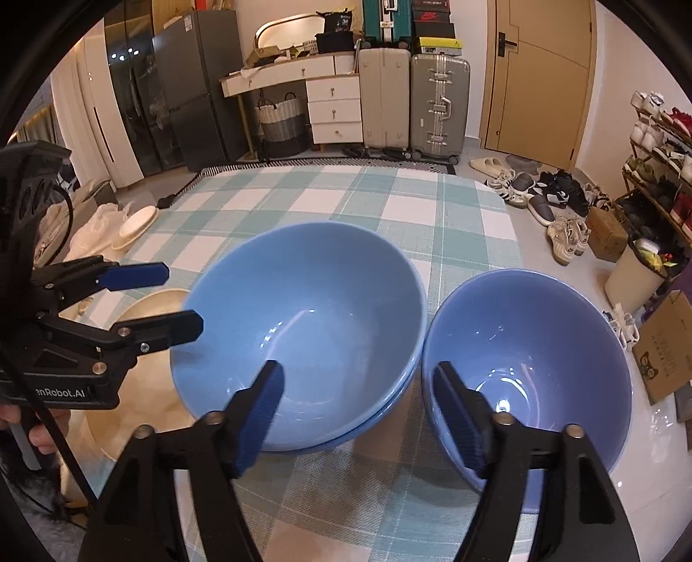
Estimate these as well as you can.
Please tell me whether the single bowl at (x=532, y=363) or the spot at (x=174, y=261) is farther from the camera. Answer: spot at (x=174, y=261)
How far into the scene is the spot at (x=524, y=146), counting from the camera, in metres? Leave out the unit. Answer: 1.806
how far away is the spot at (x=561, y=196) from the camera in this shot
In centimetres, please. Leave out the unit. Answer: 126.2
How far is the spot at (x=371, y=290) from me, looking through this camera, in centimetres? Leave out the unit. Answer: 21.9
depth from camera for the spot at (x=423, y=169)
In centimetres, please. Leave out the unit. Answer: 158.1
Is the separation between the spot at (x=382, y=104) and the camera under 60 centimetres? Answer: nope
